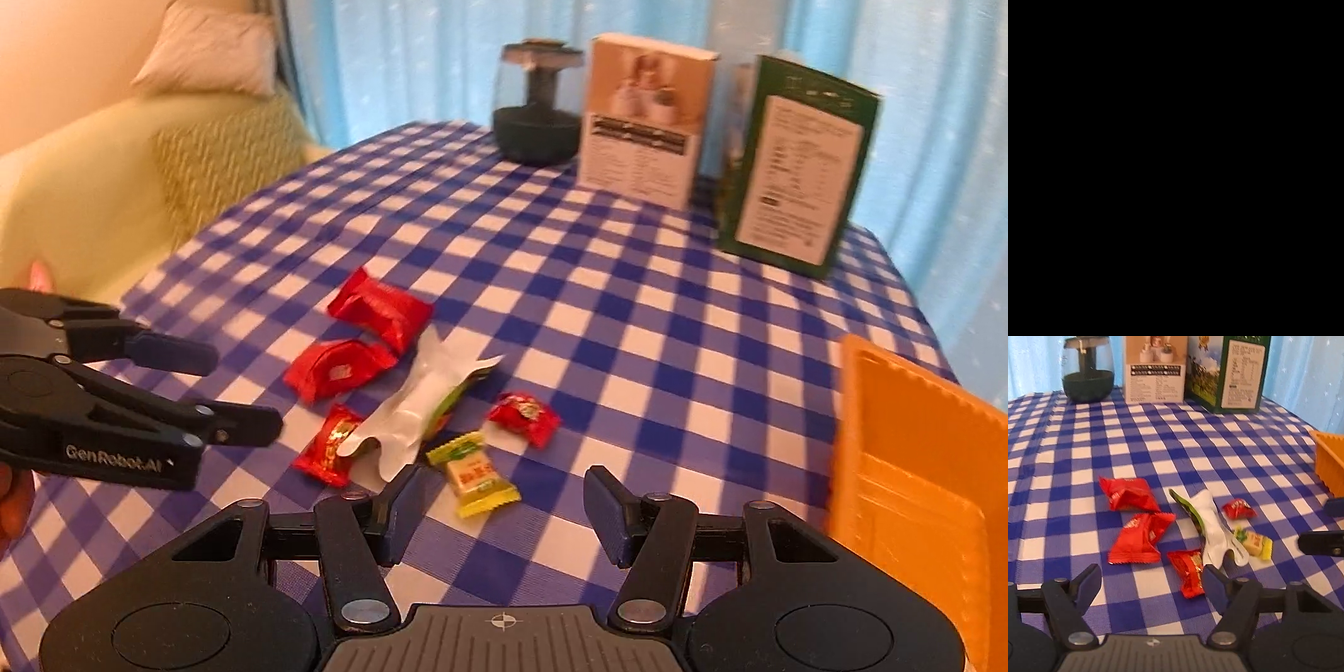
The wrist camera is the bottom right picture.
(1) In the actual world, the white-and-green pouch at (1208, 521) is how far from the green box at (1228, 364) in centimetres?
Solution: 36.5 cm
(2) Which one is deeper in the image, the white box at (1154, 361) or the small red candy at (1237, 507)?
Solution: The white box
(3) How far is the white-and-green pouch at (1208, 521) from where the picture was taken in centimetres?
Solution: 24.3 cm
(4) How far from the yellow candy at (1255, 544) is the white box at (1154, 361) in centimetres?
Solution: 43.4 cm
